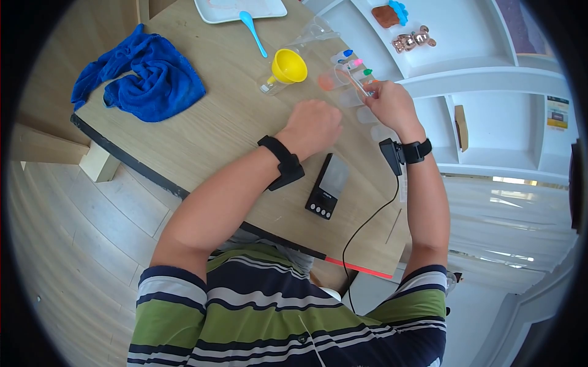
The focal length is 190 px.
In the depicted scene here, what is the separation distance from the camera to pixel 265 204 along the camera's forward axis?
0.346 metres

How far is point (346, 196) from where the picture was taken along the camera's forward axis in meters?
0.470

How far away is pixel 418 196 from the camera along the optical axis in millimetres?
292

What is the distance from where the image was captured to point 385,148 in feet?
1.023

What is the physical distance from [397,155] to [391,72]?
1278 mm

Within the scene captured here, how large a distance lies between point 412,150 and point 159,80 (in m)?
0.416

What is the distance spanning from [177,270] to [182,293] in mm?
29

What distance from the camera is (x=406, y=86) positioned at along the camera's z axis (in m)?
0.967

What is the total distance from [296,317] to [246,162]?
0.779ft

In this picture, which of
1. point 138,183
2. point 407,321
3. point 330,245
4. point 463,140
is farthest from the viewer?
point 463,140

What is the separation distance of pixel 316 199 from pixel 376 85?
0.887ft

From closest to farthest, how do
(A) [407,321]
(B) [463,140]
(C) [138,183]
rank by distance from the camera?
(A) [407,321] → (C) [138,183] → (B) [463,140]

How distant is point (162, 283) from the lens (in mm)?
149

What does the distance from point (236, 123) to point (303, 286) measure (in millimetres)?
337

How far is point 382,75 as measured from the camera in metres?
1.157

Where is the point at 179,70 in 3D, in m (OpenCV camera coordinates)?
(-0.196, -0.196, 0.227)

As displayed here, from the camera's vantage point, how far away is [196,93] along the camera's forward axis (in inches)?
9.97

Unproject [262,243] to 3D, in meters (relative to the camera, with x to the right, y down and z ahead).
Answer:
(-0.085, 0.147, 0.464)

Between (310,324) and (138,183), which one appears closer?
(310,324)

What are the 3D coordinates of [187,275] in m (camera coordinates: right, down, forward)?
(-0.130, 0.107, 0.180)

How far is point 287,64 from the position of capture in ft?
0.855

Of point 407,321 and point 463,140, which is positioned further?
point 463,140
